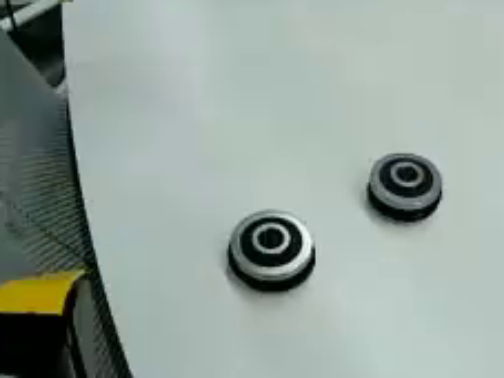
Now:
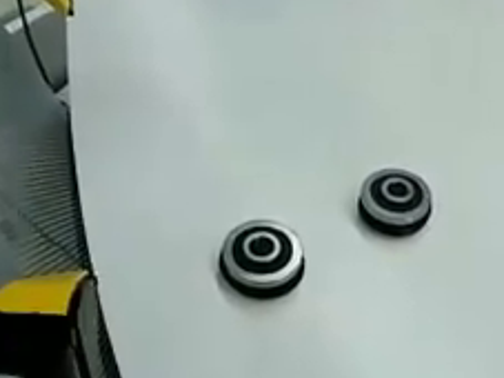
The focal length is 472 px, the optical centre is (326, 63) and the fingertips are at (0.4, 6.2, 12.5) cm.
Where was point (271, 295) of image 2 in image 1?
[281, 287]
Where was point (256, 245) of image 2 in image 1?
[265, 237]
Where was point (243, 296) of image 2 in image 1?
[252, 290]
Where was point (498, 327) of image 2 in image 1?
out of view
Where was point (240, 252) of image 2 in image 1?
[249, 244]
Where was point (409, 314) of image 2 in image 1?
[421, 302]
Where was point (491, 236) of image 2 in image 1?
[501, 220]
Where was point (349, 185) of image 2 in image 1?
[357, 170]
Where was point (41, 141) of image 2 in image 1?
[40, 138]
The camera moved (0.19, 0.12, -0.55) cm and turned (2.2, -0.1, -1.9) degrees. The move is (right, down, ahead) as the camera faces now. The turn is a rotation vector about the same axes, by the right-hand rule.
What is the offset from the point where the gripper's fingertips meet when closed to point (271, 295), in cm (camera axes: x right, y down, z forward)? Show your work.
Same point in image 1: (281, 287)
Lens distortion: too large to triangulate
Estimated depth ≈ 21.7 cm
Right of the camera ≈ -2.8 cm
Down from the camera ≈ 11.7 cm
From the fingertips = (right, down, depth) − fingertips = (-2.8, 11.7, 21.7) − (0.4, 6.2, 12.5) = (-3.2, 5.5, 9.2) cm
Would the fingertips close on that exact spot? no
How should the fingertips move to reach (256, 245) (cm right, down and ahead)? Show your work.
Same point in image 1: (265, 237)
Lens distortion: too large to triangulate
Estimated depth ≈ 22.7 cm
Right of the camera ≈ -3.6 cm
Down from the camera ≈ 9.3 cm
From the fingertips = (right, down, depth) − fingertips = (-3.6, 9.3, 22.7) − (0.4, 6.2, 12.5) = (-4.0, 3.1, 10.2) cm
Would the fingertips close on that exact spot? no
